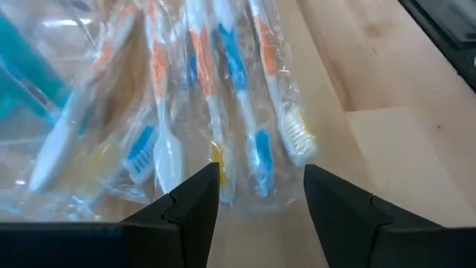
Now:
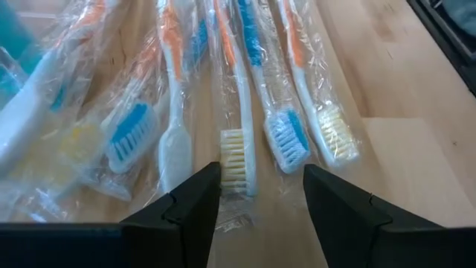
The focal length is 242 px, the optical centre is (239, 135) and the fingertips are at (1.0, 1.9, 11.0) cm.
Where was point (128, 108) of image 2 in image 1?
[140, 128]
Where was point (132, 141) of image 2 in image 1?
[145, 156]
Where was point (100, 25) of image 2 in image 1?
[109, 65]
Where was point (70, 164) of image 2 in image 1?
[97, 178]
